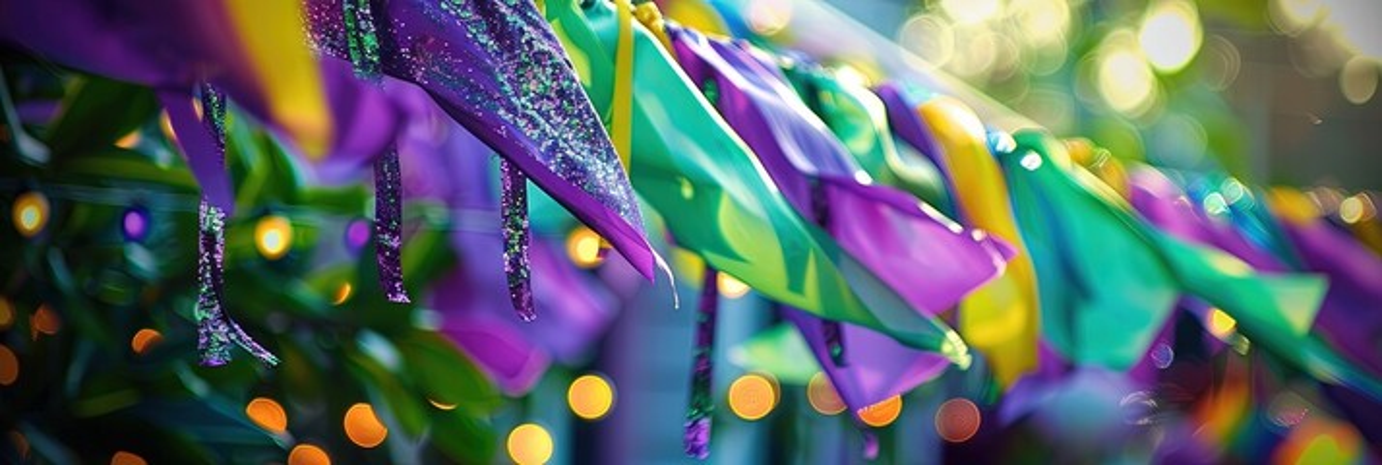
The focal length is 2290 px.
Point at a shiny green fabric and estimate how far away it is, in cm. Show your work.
Location: (1131, 268)
Edges: (1015, 210), (1297, 341)
Size in the image = √((1297 − 1015)² + (341 − 210)²) = 311 px
Actual size ≈ 24.7 cm
Distance = focal length × actual size ÷ size in the image = 2290 × 24.7 ÷ 311 = 181.9 cm
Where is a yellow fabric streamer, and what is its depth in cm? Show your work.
Location: (991, 214)
Edges: (953, 101), (1019, 376)
Size in the image = √((1019 − 953)² + (376 − 101)²) = 283 px
Actual size ≈ 22.3 cm
Distance = focal length × actual size ÷ size in the image = 2290 × 22.3 ÷ 283 = 180.4 cm
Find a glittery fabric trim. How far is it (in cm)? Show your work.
Location: (215, 262)
Edges: (208, 86), (221, 365)
Size in the image = √((221 − 208)² + (365 − 86)²) = 279 px
Actual size ≈ 17.4 cm
Distance = focal length × actual size ÷ size in the image = 2290 × 17.4 ÷ 279 = 142.8 cm
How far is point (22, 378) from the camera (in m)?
1.83
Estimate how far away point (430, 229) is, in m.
1.93
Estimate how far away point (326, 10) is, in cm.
138.2
